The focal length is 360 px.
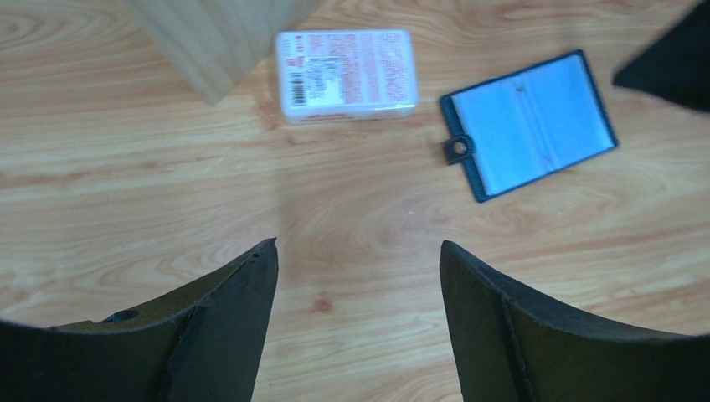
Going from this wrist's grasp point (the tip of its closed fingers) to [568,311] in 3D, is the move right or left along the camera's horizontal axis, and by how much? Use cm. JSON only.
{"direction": "right", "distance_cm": 4.8}

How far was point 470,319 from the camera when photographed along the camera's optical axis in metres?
0.109

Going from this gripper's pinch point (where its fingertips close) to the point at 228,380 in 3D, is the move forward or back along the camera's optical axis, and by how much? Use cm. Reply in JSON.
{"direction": "back", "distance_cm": 5.6}

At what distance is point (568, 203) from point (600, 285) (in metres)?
0.084

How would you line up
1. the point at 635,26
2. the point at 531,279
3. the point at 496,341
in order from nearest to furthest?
the point at 496,341 → the point at 531,279 → the point at 635,26

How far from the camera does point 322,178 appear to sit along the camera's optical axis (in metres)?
0.309

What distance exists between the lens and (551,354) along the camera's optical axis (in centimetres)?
6.4

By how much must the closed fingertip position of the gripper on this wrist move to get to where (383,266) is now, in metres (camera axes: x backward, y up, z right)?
(-0.163, -0.036, 0.020)

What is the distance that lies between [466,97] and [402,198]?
0.109 meters

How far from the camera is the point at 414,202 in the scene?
0.321m

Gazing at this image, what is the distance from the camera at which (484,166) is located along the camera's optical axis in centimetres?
32.2

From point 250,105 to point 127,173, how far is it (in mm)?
111

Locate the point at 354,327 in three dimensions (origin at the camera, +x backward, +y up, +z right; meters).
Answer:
(-0.306, -0.104, -0.006)

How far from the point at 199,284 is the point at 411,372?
26.4 centimetres

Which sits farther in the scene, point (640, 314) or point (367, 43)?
point (640, 314)

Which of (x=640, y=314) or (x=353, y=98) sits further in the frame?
(x=640, y=314)

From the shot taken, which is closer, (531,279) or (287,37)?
(287,37)

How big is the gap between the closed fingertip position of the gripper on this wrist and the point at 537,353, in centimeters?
8.9

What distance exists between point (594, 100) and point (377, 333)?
302mm

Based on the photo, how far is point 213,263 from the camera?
0.956ft

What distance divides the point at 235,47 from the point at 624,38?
0.378 meters

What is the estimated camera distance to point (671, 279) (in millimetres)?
357

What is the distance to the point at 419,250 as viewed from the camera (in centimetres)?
31.9

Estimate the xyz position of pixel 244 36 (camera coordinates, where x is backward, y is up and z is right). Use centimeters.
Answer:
(-25.4, 11.9, -8.2)

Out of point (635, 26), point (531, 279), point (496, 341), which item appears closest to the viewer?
point (496, 341)

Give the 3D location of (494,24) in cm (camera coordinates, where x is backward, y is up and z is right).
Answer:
(-34.3, 17.2, 12.7)

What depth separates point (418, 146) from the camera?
324 millimetres
